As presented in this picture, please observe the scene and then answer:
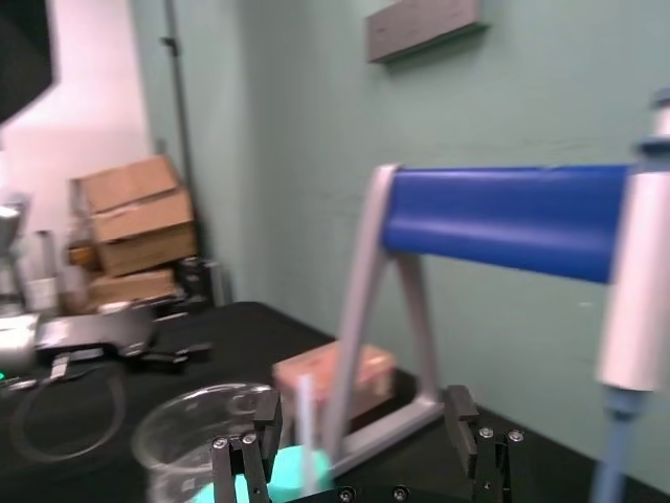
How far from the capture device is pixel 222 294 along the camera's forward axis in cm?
170.6

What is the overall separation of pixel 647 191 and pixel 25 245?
2601mm

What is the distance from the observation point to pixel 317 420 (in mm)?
426

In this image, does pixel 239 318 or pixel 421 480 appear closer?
pixel 421 480

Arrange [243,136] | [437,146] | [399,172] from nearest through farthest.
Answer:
[399,172]
[437,146]
[243,136]

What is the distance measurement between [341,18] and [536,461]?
92.2cm

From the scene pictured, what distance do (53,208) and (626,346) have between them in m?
2.604

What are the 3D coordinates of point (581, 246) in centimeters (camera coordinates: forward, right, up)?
(23.7, 14.0, 0.7)

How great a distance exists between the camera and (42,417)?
1.585 ft

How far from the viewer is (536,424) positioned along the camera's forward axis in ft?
2.328

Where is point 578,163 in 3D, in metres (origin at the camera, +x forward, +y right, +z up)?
(0.590, 0.345, 0.136)

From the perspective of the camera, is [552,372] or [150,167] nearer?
[552,372]

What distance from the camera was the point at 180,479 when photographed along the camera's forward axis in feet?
0.715

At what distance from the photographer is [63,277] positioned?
7.294ft

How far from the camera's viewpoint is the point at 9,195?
0.310 metres

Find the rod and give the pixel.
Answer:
(306, 420)

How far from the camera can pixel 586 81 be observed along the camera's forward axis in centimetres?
56.3

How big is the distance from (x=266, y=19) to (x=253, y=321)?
886 millimetres
